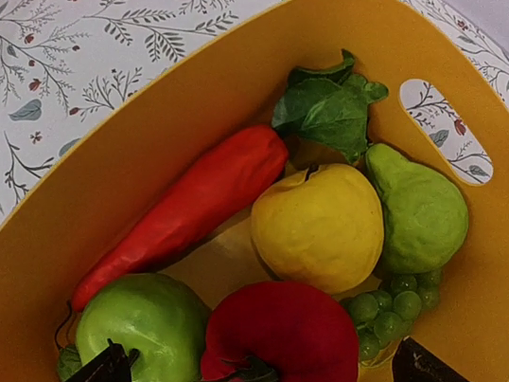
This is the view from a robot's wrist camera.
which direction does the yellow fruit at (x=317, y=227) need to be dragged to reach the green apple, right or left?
left
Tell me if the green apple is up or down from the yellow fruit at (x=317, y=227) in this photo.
down
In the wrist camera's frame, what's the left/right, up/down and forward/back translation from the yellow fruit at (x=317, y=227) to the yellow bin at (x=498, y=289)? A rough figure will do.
right by 120 mm, down by 43 mm and forward by 3 mm
